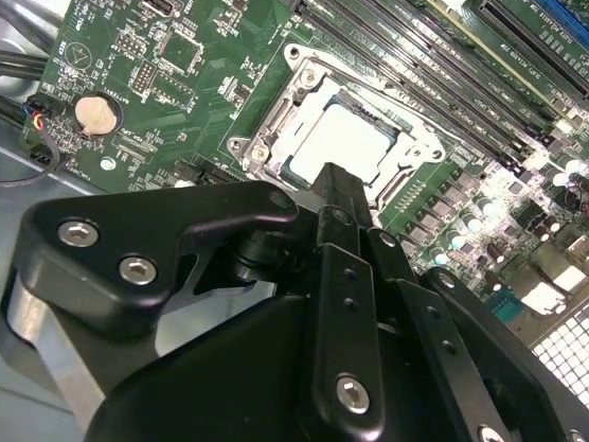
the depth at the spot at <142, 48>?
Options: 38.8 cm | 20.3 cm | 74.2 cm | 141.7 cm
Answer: 20.3 cm
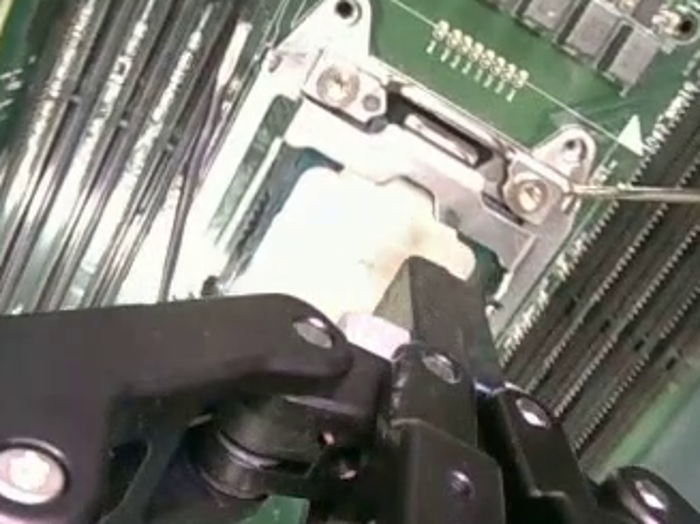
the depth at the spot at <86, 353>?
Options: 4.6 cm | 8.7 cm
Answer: 8.7 cm
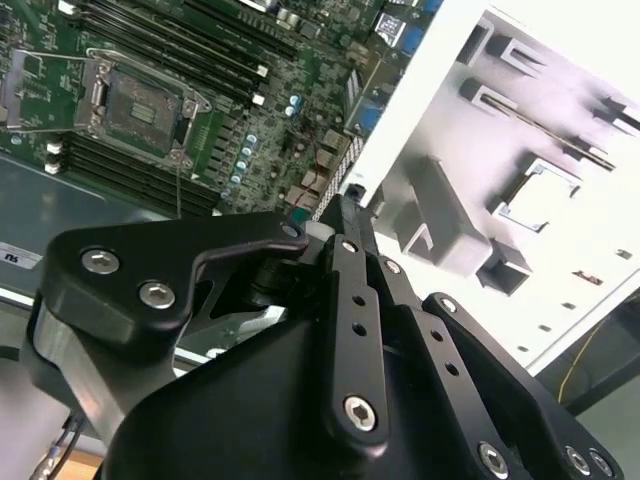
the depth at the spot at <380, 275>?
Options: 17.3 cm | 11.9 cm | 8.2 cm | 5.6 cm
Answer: 11.9 cm
